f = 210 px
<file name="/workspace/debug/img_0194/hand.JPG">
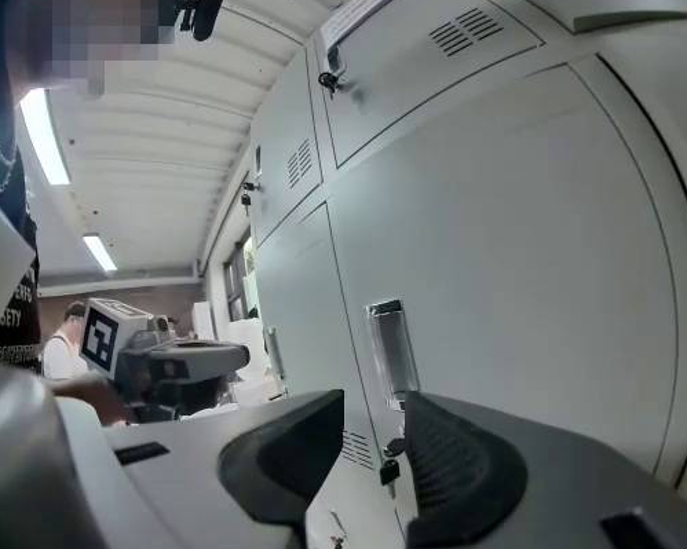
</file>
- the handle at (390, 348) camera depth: 19.0 centimeters
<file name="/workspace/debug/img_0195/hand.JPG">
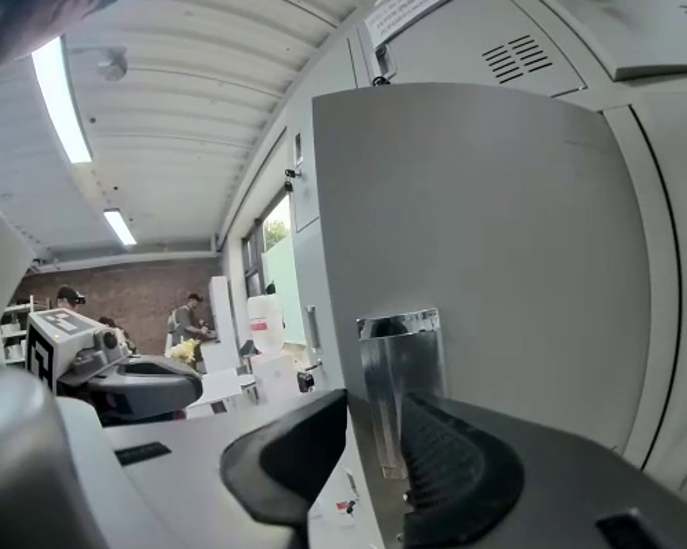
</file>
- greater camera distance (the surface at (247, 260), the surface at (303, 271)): the surface at (247, 260)
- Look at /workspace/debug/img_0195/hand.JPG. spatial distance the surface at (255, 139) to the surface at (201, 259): 346.3 centimeters
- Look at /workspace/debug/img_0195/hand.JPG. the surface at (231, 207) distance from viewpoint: 295.1 centimeters
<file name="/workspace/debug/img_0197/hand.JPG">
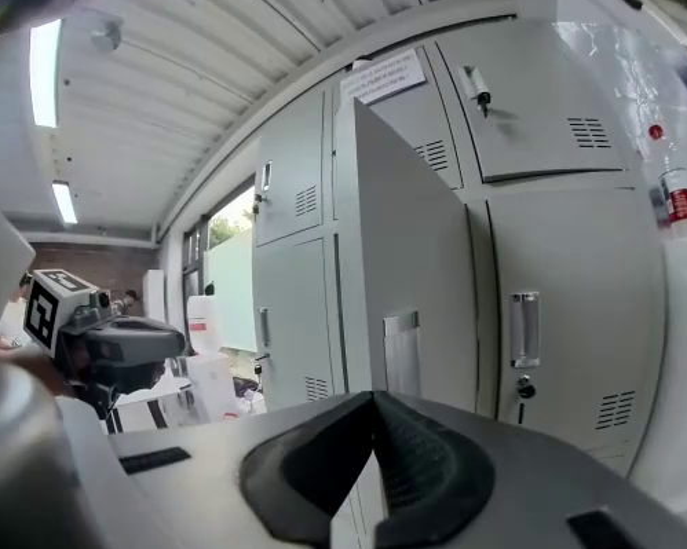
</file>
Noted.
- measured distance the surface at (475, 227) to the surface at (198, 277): 349.2 centimeters
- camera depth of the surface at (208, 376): 142.5 centimeters
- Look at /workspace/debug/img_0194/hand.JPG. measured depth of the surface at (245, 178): 200.3 centimeters
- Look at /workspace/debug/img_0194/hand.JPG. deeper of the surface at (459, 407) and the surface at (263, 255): the surface at (263, 255)
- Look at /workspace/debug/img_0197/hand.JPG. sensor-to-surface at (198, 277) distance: 285.1 centimeters
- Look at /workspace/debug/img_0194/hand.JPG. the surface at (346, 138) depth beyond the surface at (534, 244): 14.3 centimeters
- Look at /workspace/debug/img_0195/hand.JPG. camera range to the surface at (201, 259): 438.7 centimeters
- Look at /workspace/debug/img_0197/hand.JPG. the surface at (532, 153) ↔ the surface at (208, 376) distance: 207.5 centimeters
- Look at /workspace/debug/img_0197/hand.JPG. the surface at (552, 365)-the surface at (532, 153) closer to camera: the surface at (552, 365)
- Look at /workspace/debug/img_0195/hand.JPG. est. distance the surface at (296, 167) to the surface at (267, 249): 279.2 centimeters
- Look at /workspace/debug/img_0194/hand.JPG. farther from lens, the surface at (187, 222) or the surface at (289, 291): the surface at (187, 222)
